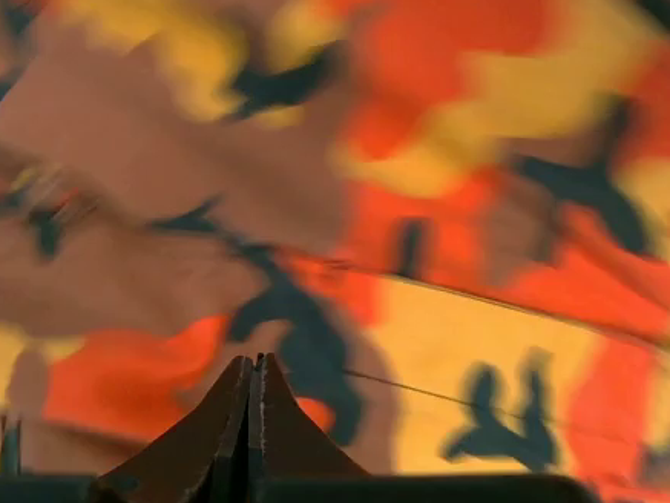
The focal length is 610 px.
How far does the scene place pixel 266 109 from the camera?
0.851ft

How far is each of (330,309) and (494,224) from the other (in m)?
0.079

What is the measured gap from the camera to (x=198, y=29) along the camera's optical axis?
25.9cm

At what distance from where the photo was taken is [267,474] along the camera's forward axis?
7.5cm

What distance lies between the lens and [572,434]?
274mm

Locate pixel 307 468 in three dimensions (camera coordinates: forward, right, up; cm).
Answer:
(7.8, -0.4, -2.8)

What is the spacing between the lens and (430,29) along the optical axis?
26.8 cm

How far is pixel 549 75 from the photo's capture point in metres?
0.271

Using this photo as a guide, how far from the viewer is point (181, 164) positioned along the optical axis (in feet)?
0.841

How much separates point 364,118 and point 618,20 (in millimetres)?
115

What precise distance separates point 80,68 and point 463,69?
0.526ft

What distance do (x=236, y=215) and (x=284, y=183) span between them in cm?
2.6

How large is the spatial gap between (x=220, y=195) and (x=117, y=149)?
0.047 m

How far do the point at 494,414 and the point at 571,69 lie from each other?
152 millimetres

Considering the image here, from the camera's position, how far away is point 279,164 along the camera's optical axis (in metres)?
0.255

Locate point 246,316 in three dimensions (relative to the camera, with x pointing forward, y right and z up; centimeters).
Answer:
(26.8, -4.0, -2.9)

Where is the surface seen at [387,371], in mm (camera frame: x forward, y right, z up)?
(267, 23, -53)

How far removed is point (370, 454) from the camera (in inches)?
10.55
